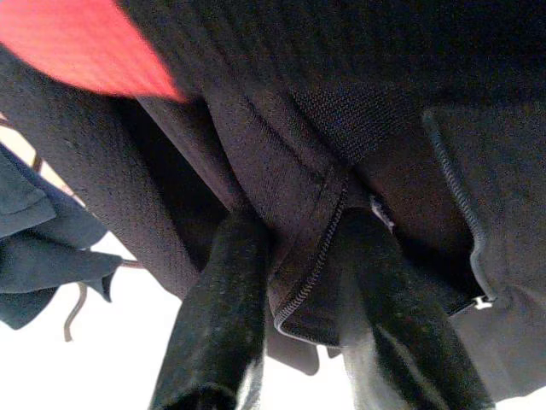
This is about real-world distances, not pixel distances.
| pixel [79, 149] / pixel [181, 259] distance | 4 cm |
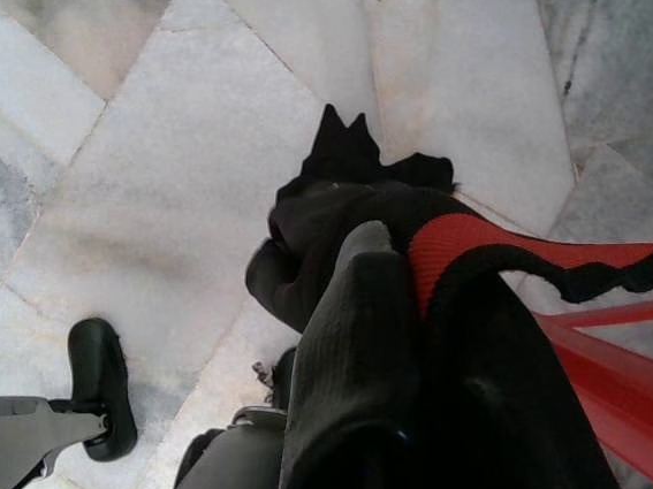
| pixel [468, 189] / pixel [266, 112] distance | 30 cm |
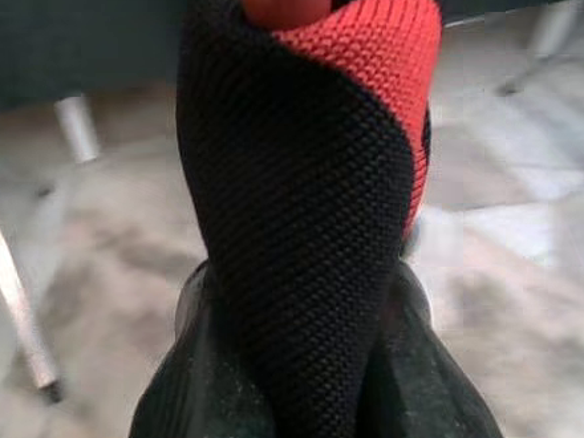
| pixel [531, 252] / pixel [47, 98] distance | 87 cm |
